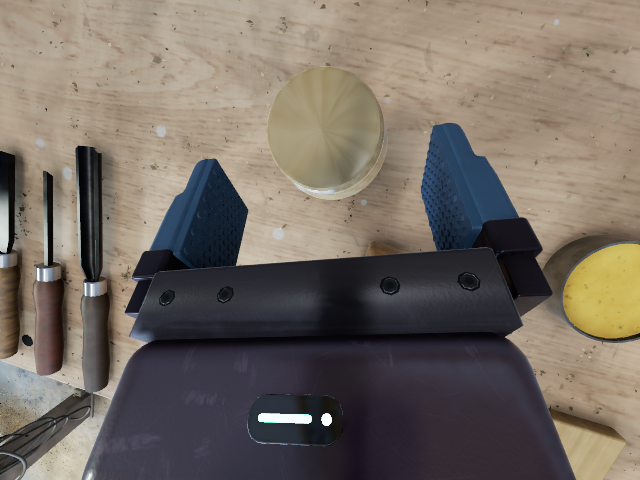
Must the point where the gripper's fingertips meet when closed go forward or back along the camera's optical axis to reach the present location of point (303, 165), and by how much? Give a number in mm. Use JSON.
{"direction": "forward", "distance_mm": 19}

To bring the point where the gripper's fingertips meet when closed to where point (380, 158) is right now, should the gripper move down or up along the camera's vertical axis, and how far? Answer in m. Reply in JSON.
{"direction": "up", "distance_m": 0.023}

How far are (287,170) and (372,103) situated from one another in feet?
0.187

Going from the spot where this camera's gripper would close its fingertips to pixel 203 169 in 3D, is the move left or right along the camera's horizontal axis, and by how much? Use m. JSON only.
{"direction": "left", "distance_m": 0.054}

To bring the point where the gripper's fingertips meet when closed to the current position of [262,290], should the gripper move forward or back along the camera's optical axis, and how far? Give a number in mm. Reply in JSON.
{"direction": "back", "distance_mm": 59}

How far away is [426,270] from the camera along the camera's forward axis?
0.063 meters

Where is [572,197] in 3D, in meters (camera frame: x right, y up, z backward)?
(0.235, 0.039, -0.240)

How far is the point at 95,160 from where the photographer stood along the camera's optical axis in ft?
0.920

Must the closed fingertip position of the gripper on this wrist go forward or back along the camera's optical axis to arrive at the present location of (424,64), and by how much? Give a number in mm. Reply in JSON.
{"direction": "forward", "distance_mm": 109}

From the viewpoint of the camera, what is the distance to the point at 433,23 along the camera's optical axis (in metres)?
0.229

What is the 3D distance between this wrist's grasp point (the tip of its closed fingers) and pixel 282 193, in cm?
15.9

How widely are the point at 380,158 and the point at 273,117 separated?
75 millimetres

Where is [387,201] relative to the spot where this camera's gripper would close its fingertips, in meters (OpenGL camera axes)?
(0.067, 0.007, -0.138)

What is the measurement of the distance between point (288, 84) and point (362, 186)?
8.0 centimetres

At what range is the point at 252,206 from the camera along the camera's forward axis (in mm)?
287

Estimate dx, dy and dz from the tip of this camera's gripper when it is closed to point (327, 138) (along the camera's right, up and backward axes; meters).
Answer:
(0.002, 0.023, -0.014)

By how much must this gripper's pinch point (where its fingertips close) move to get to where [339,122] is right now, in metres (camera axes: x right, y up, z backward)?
(0.008, 0.031, -0.011)

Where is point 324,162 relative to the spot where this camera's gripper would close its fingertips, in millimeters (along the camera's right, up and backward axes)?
(0, 11, -17)

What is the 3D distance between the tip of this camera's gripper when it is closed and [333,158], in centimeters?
2.1

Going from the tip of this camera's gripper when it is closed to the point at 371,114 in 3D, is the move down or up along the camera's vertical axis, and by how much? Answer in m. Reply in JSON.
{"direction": "up", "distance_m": 0.034}
